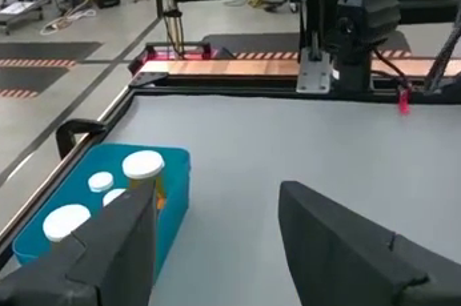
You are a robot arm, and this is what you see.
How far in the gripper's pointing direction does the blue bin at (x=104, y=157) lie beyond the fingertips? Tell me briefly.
Looks like 382 mm.
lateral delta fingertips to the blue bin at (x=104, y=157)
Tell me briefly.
Maybe 104 mm left.
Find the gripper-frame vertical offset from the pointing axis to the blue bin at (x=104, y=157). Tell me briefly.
Shift 164 mm down.
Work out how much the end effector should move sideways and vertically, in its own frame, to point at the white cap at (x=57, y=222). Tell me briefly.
Shift 128 mm left and 174 mm down.
